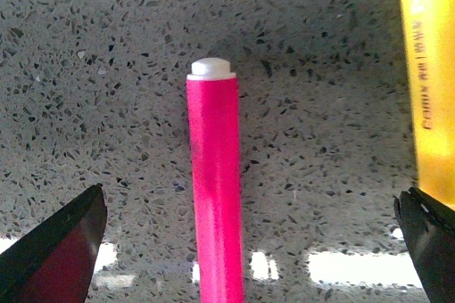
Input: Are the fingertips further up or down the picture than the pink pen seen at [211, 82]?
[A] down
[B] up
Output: A
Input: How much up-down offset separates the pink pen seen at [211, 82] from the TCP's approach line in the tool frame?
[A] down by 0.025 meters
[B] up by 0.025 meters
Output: B
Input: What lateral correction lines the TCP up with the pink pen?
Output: Left by 0.009 meters
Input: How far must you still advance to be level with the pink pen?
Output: 0.023 meters
